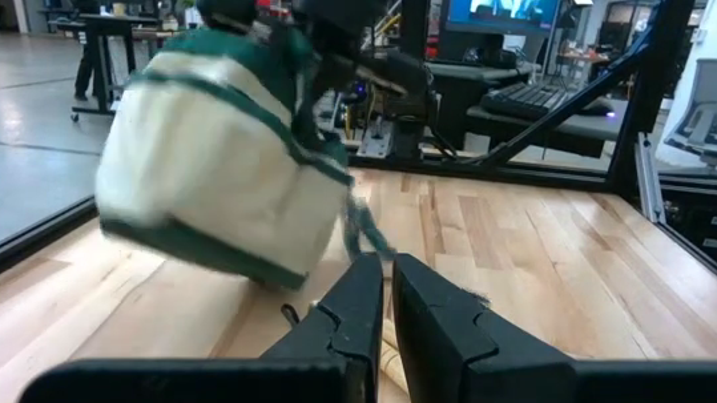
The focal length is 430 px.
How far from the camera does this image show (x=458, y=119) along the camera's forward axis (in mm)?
1129

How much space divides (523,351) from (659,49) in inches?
31.98

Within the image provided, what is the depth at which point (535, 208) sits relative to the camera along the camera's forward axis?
66.5 centimetres

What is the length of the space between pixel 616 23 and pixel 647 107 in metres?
3.643

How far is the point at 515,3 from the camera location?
46.44 inches

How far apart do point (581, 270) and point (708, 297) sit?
0.125 metres

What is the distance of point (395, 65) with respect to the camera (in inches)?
13.65

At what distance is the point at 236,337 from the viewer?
1.141ft

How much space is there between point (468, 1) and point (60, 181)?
248.0 cm

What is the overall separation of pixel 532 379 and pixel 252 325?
34.8 cm

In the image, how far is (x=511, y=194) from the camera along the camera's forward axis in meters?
0.705

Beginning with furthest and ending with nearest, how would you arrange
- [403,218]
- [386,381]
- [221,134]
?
[403,218], [386,381], [221,134]

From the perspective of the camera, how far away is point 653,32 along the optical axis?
26.58 inches

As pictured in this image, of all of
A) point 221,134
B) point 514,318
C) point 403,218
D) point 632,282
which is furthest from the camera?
point 403,218

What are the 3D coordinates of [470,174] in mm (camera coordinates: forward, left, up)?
(771, -198, 47)

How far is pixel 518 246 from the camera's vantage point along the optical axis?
21.34 inches

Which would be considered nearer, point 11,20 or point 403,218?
point 403,218

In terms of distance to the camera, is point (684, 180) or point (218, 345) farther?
point (684, 180)

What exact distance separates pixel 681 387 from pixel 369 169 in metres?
0.732

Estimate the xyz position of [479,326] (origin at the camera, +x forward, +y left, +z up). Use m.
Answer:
(0.069, -0.019, -0.020)

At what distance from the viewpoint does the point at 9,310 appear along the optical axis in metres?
0.349

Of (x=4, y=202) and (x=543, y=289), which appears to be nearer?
(x=543, y=289)

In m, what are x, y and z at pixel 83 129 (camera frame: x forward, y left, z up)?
(3.355, 2.205, 0.574)
